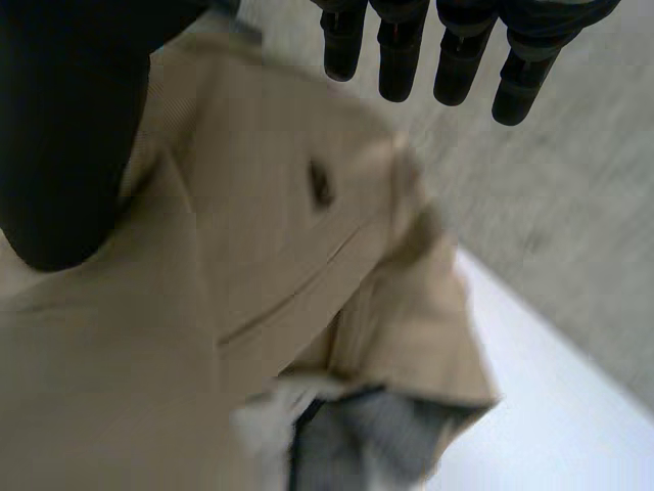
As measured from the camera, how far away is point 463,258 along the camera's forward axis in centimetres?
53.4

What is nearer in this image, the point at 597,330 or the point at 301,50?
the point at 597,330

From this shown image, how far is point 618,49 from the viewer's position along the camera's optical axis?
0.427 meters

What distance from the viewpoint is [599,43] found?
435 millimetres

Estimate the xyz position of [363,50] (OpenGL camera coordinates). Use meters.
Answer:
(0.059, 0.282, -0.591)

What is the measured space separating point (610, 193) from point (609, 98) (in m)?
0.104

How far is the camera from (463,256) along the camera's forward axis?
540mm

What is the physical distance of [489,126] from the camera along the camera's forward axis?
0.511m

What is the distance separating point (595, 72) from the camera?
1.446 feet

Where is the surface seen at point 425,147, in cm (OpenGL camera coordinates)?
(14.3, 13.2, -56.2)

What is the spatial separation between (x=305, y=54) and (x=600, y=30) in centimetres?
40.1

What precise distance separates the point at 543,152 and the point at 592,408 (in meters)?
0.285

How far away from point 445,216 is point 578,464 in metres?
0.327

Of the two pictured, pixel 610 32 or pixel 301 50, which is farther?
pixel 301 50

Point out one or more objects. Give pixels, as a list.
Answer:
- tan cloth (257, 226)

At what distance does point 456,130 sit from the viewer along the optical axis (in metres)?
0.535

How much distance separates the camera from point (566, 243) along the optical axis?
48.2 centimetres
